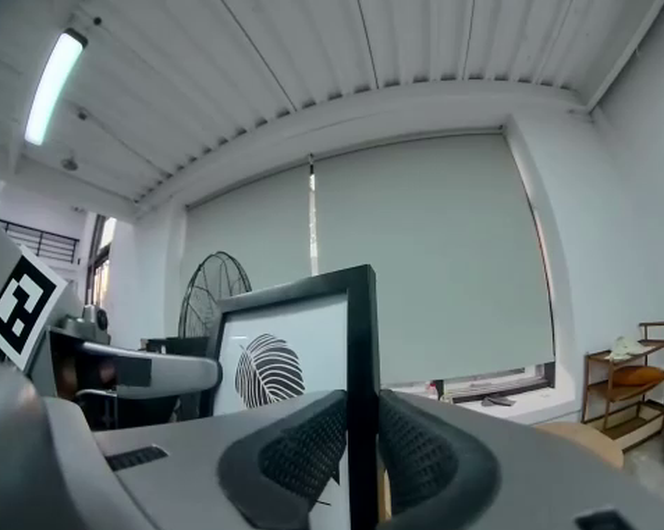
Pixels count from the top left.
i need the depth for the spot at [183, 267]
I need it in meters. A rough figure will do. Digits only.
2.45
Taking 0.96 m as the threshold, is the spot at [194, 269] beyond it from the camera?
Yes
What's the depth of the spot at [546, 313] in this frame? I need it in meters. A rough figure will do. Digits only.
1.12
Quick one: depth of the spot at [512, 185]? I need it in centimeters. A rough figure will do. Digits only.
139
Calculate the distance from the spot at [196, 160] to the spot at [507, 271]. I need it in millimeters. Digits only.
3438
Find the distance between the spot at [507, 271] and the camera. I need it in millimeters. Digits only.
1296
